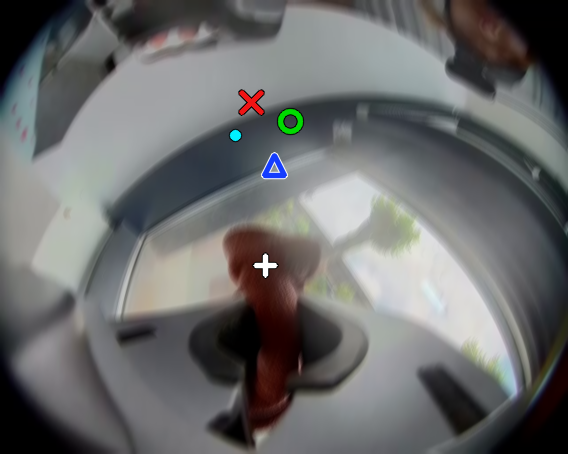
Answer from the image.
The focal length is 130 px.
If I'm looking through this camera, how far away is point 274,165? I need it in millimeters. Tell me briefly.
289 millimetres or so.
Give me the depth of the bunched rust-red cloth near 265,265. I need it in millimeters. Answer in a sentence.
It's 82 millimetres away.
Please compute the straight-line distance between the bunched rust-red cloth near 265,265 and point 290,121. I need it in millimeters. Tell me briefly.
Around 282 millimetres.
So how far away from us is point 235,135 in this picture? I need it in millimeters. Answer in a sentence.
It's roughly 223 millimetres from the lens.
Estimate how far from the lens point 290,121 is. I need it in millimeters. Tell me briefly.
Maybe 236 millimetres.
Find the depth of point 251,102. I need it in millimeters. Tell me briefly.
About 219 millimetres.
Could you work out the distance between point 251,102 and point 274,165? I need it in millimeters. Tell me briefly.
About 146 millimetres.
